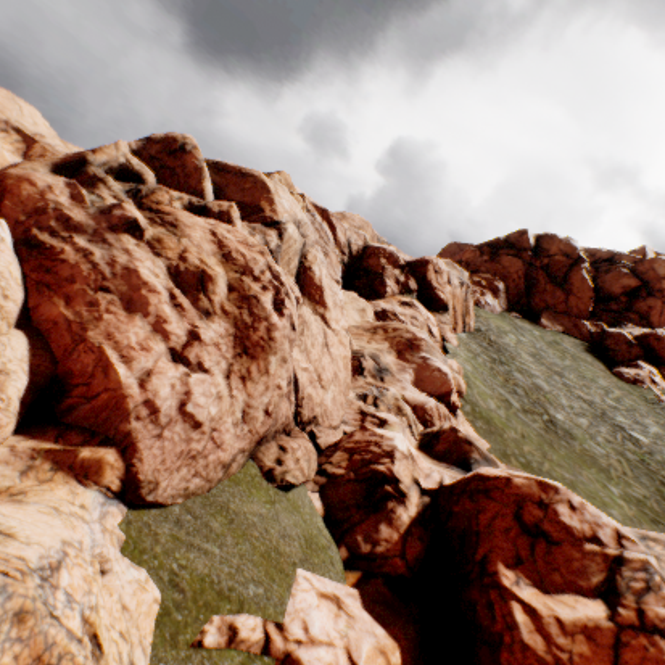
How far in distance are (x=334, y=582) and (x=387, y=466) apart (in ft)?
12.5

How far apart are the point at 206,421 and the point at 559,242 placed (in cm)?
6069

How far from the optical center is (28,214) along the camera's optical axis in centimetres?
1178

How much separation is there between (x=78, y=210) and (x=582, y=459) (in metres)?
32.5

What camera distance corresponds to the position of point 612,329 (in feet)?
191

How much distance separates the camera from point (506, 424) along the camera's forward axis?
106 feet

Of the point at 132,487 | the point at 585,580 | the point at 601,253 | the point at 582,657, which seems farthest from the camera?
the point at 601,253

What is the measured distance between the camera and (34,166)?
42.1ft

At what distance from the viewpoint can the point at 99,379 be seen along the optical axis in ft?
32.7

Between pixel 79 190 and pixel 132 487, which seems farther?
pixel 79 190

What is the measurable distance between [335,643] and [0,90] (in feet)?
318

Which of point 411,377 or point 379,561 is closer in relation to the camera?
point 379,561

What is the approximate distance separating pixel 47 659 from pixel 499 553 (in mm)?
9689

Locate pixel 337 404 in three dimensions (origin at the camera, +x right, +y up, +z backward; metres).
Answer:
(0.16, -2.57, -18.11)

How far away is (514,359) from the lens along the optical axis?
43.8 metres

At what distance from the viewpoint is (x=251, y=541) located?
1028cm

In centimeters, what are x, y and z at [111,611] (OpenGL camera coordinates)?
(-318, -401, -726)

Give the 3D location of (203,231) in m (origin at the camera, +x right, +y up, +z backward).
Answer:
(-3.48, 2.72, -13.88)

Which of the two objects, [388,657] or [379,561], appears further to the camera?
[379,561]

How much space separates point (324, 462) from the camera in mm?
14866

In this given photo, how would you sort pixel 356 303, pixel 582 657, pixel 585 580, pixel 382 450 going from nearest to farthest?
pixel 582 657
pixel 585 580
pixel 382 450
pixel 356 303

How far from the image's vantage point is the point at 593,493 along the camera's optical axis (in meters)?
29.7

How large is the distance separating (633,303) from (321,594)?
2725 inches
